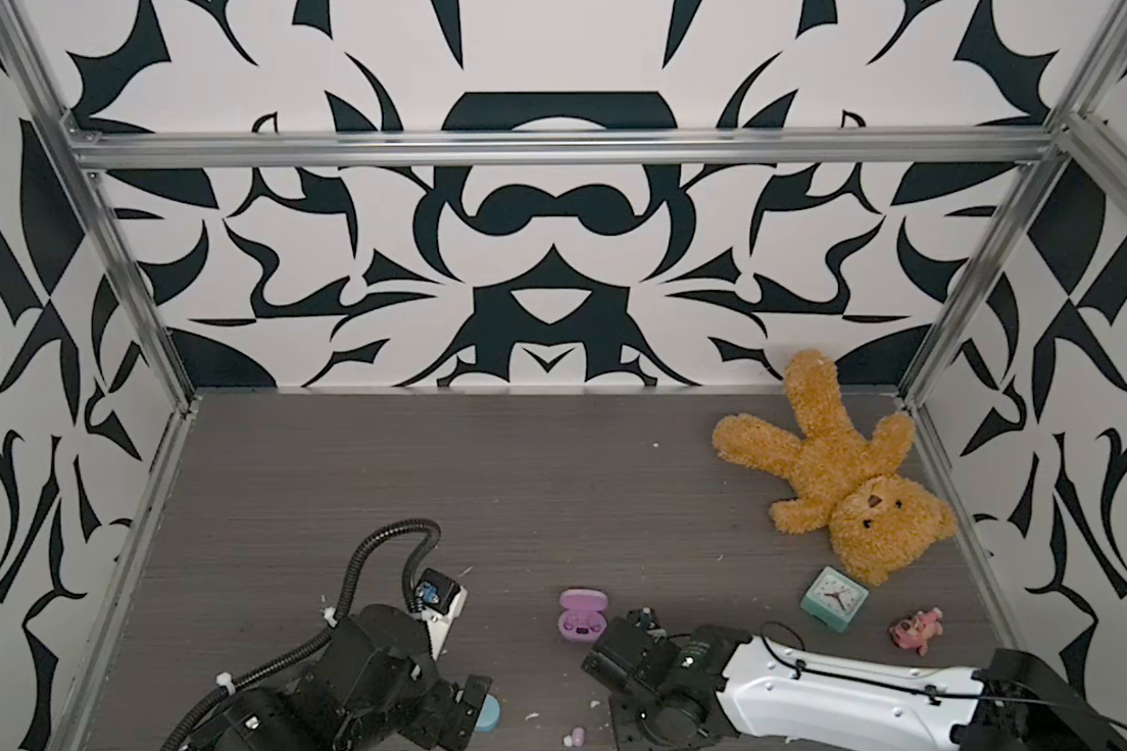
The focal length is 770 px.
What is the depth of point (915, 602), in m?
0.983
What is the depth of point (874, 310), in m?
1.175
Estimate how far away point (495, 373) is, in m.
1.272
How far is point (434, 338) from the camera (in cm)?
121.0
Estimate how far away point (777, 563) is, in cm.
104.6
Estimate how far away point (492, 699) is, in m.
0.893
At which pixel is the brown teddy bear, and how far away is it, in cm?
(883, 520), 98.1 cm
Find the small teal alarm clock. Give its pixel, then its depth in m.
(832, 595), 0.991 m
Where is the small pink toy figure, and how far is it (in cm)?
(915, 631), 94.6 cm
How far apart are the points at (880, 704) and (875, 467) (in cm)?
59.9
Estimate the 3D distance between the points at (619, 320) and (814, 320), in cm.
30.3
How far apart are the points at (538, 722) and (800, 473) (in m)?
0.503
